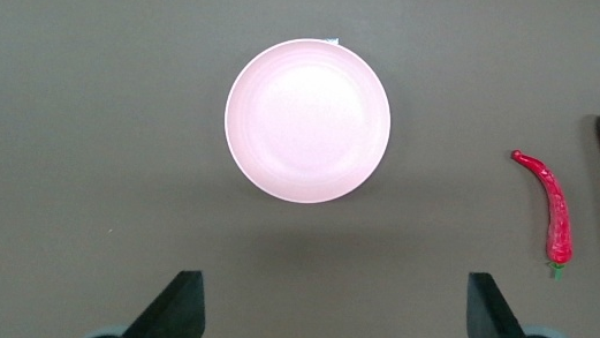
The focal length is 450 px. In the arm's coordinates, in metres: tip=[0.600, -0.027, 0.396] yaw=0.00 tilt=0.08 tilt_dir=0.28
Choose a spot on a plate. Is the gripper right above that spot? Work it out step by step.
Plate: at (306, 122)
Spot straight below the gripper: (334, 142)
Gap right in the image ≈ -0.034 m
Gap up in the image ≈ 0.026 m
Image right, in the arm's axes = (cos(yaw), sin(yaw)) = (cos(0.00), sin(0.00)) = (1.000, 0.000)
Image up, in the arm's axes = (-sin(yaw), cos(yaw)) = (0.000, 1.000)
Move = gap right × image right + gap up × image up = -0.034 × (1.000, 0.000) + 0.026 × (0.000, 1.000) = (-0.034, 0.026) m
Goal = tip + move = (0.600, -0.027) + (-0.034, 0.026) = (0.566, -0.001) m
Distance to move = √((-0.034)² + 0.026²) = 0.043 m
Lined up (within 0.02 m)? 0.043 ≥ 0.02, so no
